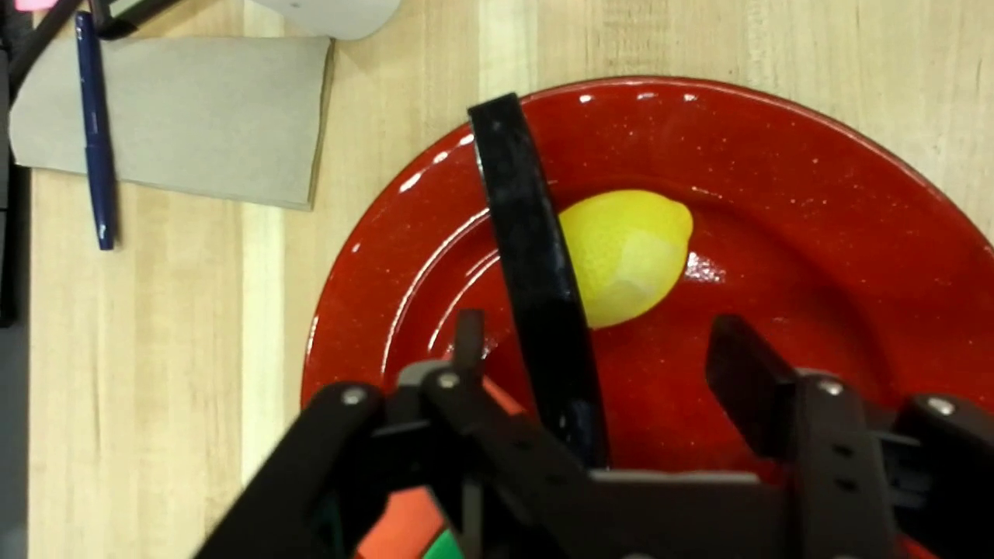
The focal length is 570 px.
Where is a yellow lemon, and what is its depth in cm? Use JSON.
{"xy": [634, 256], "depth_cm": 18.7}
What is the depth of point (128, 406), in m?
0.319
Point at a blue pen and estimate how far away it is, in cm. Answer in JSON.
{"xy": [95, 132], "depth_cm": 32.4}
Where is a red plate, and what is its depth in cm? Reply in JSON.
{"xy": [785, 155], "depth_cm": 18.6}
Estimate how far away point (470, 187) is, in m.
0.222
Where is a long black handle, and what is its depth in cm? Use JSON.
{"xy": [536, 264], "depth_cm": 15.7}
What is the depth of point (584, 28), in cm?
22.8
